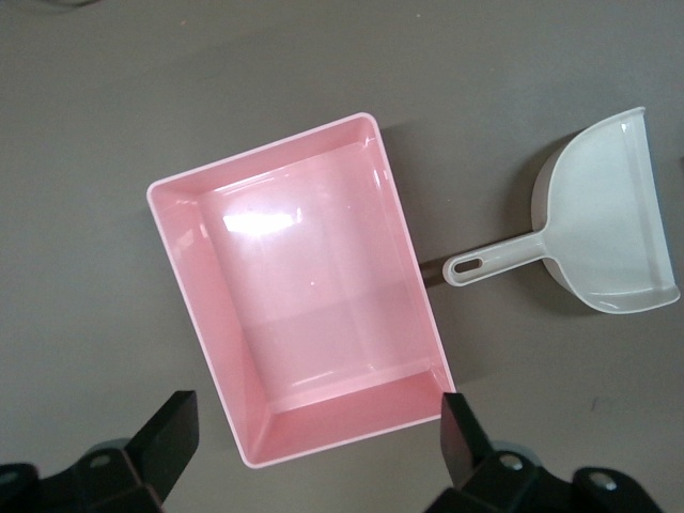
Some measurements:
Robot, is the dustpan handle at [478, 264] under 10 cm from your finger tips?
No.
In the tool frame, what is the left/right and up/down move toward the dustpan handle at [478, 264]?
Right 15.7 cm, up 3.2 cm.
